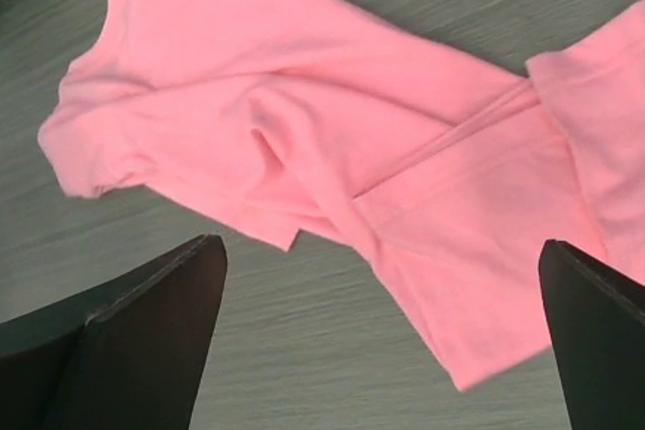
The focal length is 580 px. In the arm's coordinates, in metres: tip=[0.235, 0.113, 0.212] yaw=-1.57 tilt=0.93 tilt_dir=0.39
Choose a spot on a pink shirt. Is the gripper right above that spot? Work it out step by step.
Pink shirt: at (236, 92)
Going straight down, the gripper lands at: (539, 205)
Offset right in the image ≈ -0.202 m
Offset up in the image ≈ 0.070 m
Image right, in the arm's axes = (cos(yaw), sin(yaw)) = (cos(-1.57), sin(-1.57)) = (0.001, -1.000)
Image up, in the arm's axes = (-sin(yaw), cos(yaw)) = (1.000, 0.001)
Move = offset right × image right + offset up × image up = -0.202 × (0.001, -1.000) + 0.070 × (1.000, 0.001) = (0.070, 0.202) m
New position = tip + move = (0.235, 0.113) + (0.070, 0.202) = (0.305, 0.315) m
Distance to move = √(0.070² + 0.202²) = 0.214 m
Lined up (within 0.02 m)? 0.214 ≥ 0.02, so no
